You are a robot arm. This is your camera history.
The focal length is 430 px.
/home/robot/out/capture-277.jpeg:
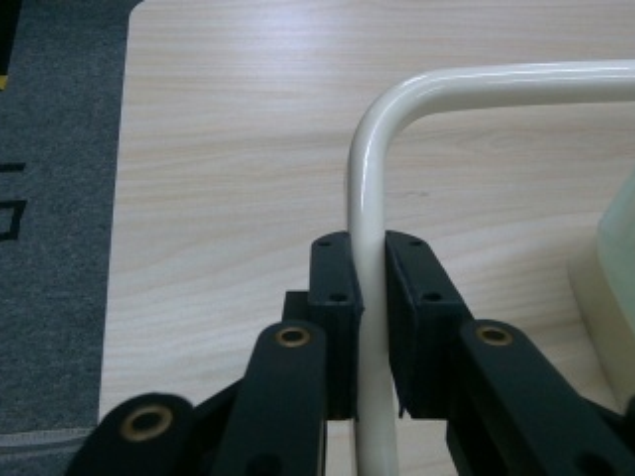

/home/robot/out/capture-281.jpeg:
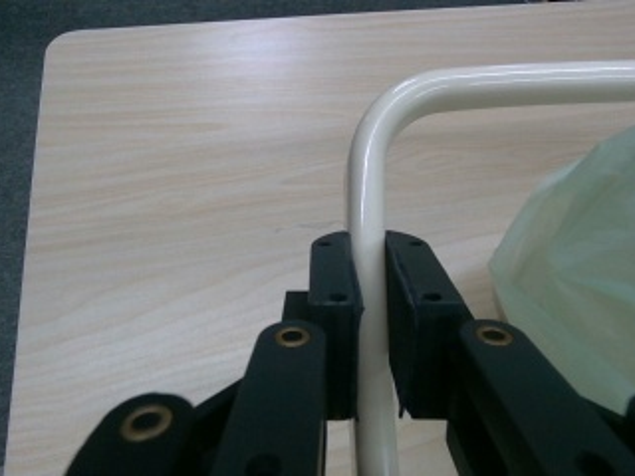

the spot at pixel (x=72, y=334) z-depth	249 mm
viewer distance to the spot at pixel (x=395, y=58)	364 mm
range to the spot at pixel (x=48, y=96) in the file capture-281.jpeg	322 mm
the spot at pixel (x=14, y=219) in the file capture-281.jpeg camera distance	948 mm
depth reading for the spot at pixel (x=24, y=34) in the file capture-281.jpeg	1188 mm
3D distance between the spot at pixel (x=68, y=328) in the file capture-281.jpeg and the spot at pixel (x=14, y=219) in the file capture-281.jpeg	871 mm
